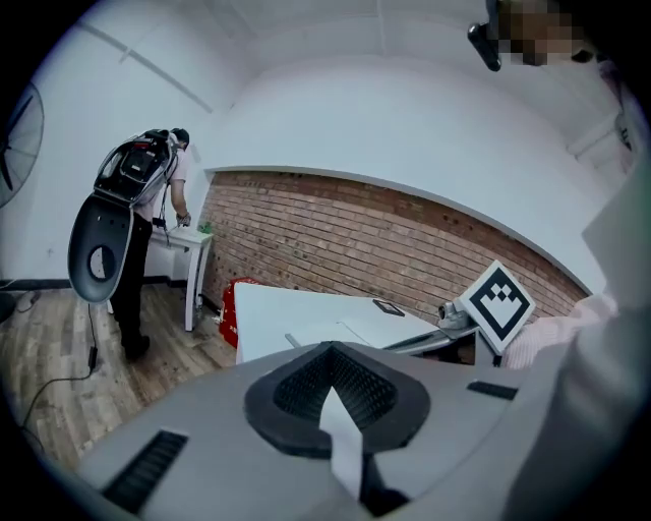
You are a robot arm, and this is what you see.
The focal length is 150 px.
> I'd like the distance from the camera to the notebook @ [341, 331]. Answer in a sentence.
The depth is 37.4 cm.
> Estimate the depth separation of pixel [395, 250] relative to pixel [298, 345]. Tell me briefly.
63.5 cm, approximately.
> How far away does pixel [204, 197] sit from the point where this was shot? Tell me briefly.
Somewhere near 144.9 cm.
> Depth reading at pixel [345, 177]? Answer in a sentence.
It's about 93.3 cm away.
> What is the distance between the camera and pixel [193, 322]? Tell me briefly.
Around 106.8 cm.
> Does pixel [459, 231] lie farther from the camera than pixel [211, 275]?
no
